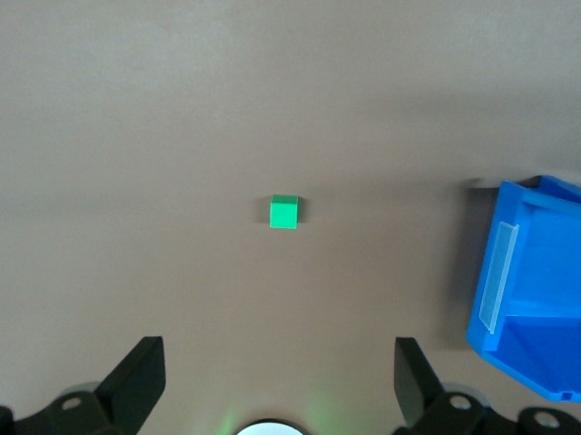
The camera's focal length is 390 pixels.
Which one is deeper in the image, the point at x=580, y=341 or the point at x=208, y=25?
=> the point at x=580, y=341
Which one is deeper in the image, the point at x=529, y=145 or the point at x=293, y=411?
=> the point at x=293, y=411
Which one is deeper in the image, the point at x=10, y=241 or the point at x=287, y=114?
=> the point at x=10, y=241
How far apart are the point at x=10, y=241 and the point at x=143, y=151 in real space, point to point?
=> 0.25 meters
What's the depth of the point at x=143, y=151 in this frame?
=> 0.52 meters
Not the pixel distance, the real one: how far is the point at x=287, y=114 from the point at x=529, y=145?
=> 0.31 meters
Please estimate how far the point at x=208, y=25 lies from the point at x=580, y=341.
=> 0.65 meters
